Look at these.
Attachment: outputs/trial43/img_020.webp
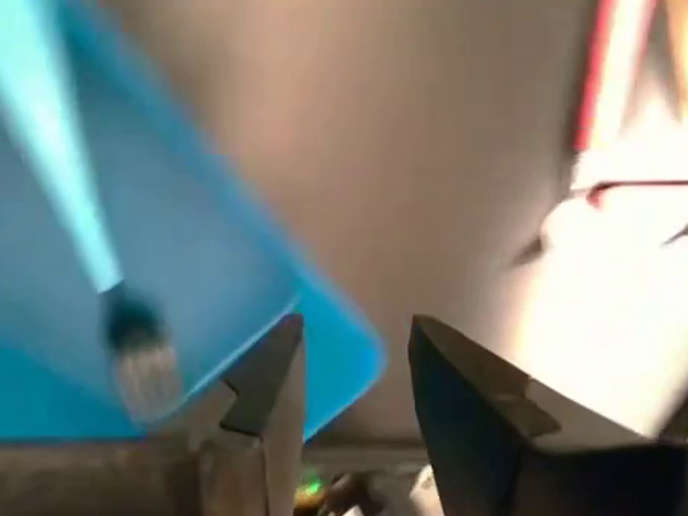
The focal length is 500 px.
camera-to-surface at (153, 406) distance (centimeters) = 23.5
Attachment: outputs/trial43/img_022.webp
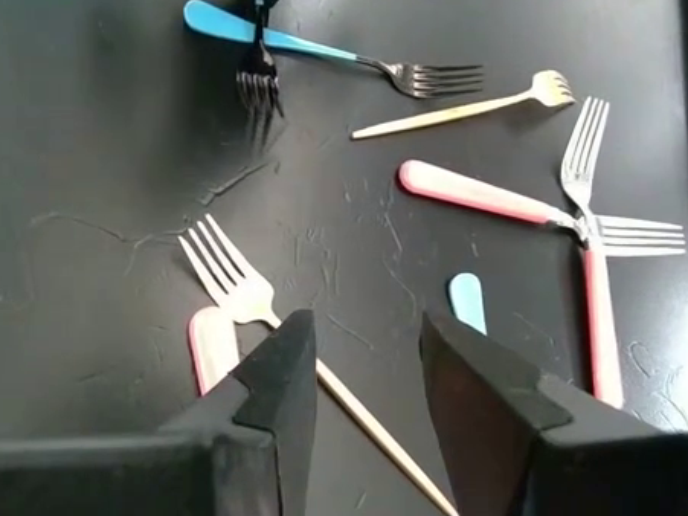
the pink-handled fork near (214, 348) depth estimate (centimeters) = 20.9
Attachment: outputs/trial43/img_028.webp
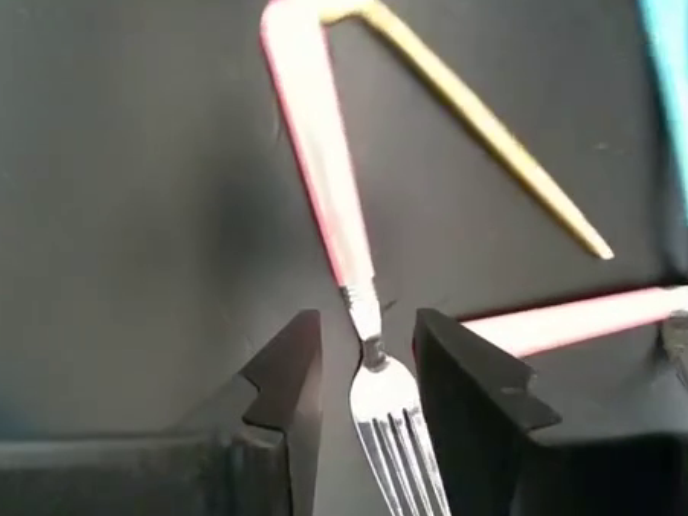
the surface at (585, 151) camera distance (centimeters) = 19.3
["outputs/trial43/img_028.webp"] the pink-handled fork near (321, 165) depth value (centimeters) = 16.9
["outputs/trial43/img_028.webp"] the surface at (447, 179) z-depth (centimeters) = 18.4
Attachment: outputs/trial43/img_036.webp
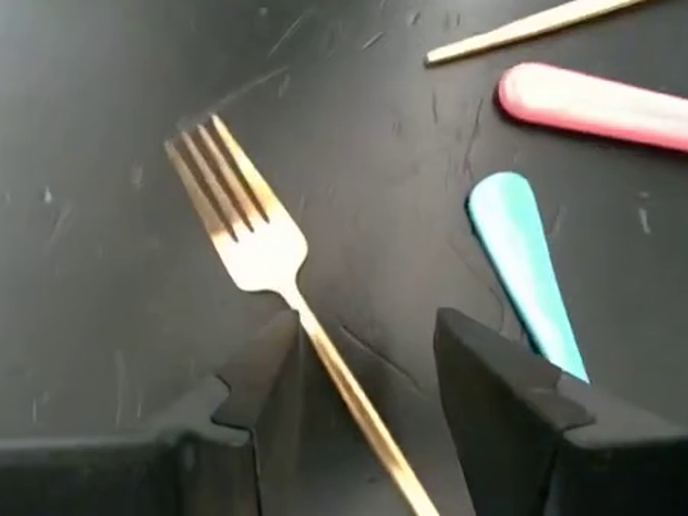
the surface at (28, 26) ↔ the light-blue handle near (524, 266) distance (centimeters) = 18.3
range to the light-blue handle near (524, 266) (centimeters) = 15.8
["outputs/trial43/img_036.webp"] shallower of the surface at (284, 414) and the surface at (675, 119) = surface at (284, 414)
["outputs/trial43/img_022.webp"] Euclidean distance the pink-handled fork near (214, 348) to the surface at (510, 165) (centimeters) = 21.4
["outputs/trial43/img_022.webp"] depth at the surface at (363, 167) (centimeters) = 27.0
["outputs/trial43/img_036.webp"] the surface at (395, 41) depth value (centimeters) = 17.1
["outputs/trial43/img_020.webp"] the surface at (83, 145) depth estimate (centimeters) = 18.3
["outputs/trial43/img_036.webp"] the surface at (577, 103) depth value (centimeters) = 16.4
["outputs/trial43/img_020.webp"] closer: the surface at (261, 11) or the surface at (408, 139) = surface at (261, 11)
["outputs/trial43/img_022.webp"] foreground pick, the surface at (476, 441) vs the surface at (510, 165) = surface at (476, 441)
